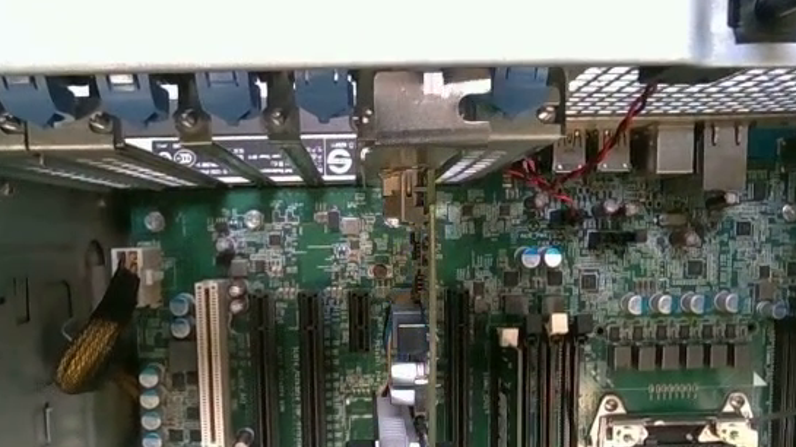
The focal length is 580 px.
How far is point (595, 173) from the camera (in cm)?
23.8
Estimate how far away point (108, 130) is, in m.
0.130
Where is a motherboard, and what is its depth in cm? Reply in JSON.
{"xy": [611, 314], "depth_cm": 24.4}
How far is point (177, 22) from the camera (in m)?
0.088
